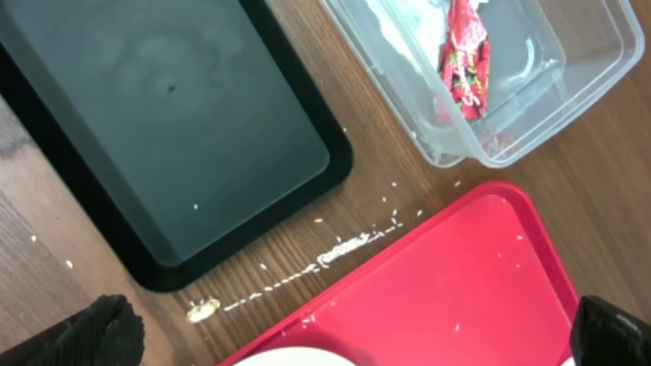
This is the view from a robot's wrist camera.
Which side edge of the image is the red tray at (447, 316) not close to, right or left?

left

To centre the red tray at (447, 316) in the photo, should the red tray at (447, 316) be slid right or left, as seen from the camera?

left

